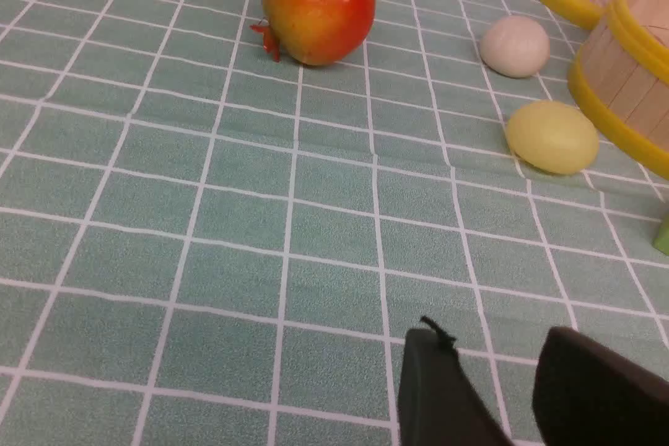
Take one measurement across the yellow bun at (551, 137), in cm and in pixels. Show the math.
True size ≈ 4.2 cm
Edges: (539, 169), (565, 104)
Apparent size = √((565 - 539)² + (169 - 104)²) = 70 px
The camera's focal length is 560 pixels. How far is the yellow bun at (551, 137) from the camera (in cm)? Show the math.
Distance = focal length × true size / apparent size = 560 × 4.2 / 70 = 33.6 cm
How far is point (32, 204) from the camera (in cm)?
27.1
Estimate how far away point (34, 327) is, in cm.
22.8
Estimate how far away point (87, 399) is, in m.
0.211
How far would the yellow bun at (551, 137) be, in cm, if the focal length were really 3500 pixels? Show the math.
Distance = focal length × true size / apparent size = 3500 × 4.2 / 70 = 210.0 cm
